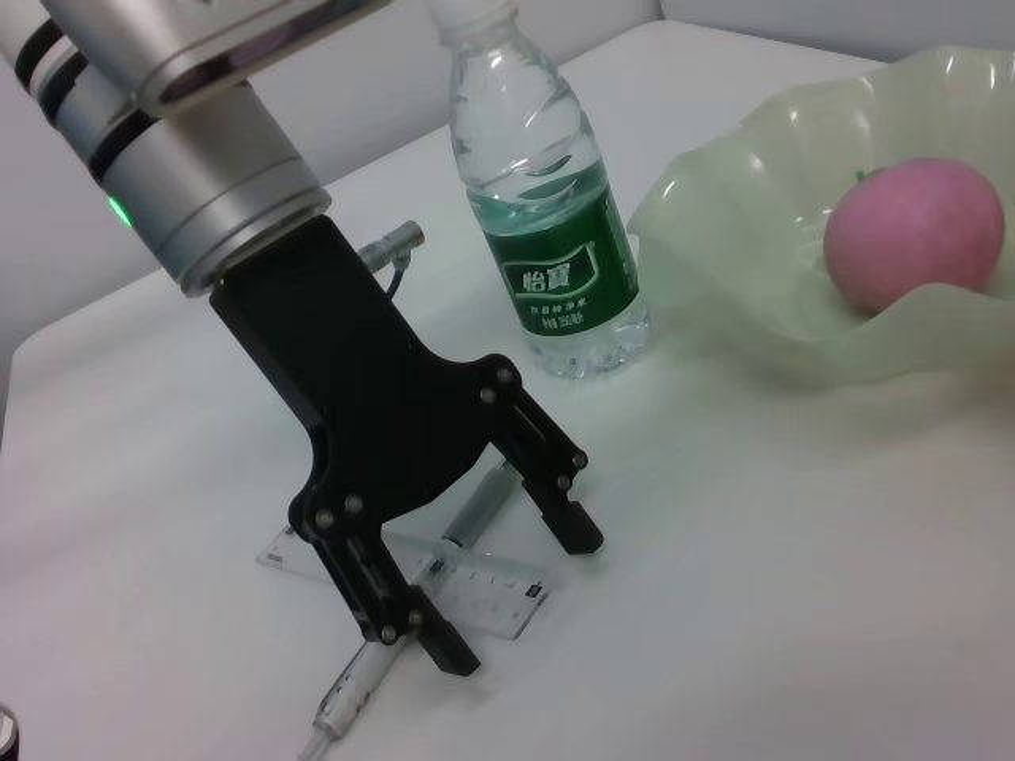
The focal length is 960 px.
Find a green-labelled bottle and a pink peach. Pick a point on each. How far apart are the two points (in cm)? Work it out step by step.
Green-labelled bottle: pixel (547, 238), depth ≈ 39.7 cm
Pink peach: pixel (912, 230), depth ≈ 36.3 cm
Difference across the image ≈ 13.5 cm
Depth difference = 39.7 - 36.3 = 3.4 cm
Straight-line distance = √(difference across the image² + depth difference²) = √(13.5² + 3.4²) = 13.9 cm
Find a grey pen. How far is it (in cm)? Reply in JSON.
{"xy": [473, 520], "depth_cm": 38.1}
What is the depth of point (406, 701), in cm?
32.9
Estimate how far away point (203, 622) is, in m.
0.401
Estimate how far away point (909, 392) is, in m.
0.365
